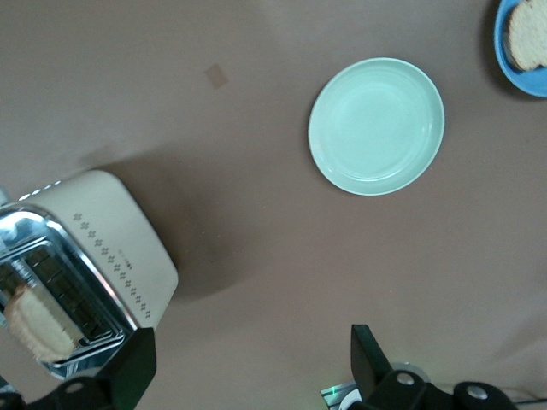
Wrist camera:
[request] Suppose the image is mirrored so that its top and bottom trade places. Is the toaster then on the left or right side?
[reply] left
[request] From the camera's view, if the gripper moved a little leftward, would the space between it and the toaster get smaller or larger?
[reply] smaller
